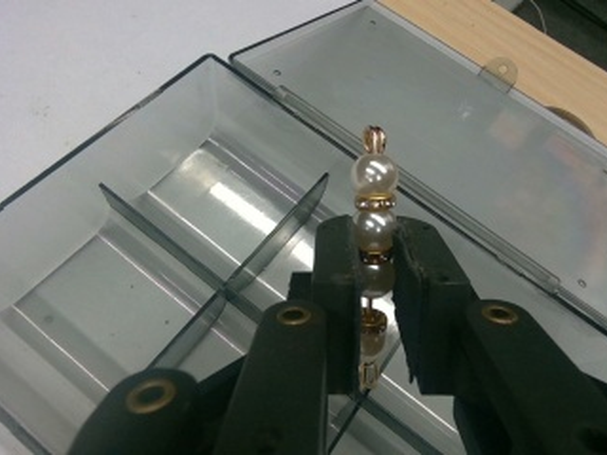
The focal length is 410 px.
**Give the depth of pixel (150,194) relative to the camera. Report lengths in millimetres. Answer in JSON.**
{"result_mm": 179}

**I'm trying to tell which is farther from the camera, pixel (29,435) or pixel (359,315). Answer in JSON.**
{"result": "pixel (29,435)"}

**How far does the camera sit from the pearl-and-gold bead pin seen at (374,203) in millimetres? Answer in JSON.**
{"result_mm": 96}

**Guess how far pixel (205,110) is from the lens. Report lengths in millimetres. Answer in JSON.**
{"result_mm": 180}

